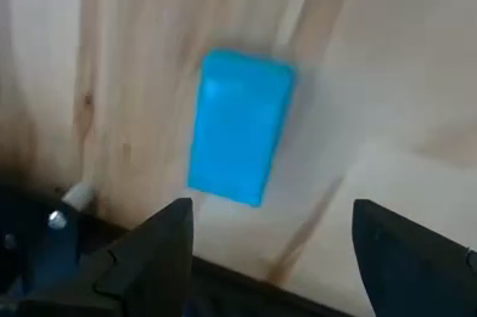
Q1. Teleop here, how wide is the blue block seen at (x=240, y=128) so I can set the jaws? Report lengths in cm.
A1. 3.7 centimeters, roughly.

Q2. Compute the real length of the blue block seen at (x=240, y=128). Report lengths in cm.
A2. Probably 6.7 centimeters.

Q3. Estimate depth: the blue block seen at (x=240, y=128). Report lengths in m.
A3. About 0.166 meters from the camera.

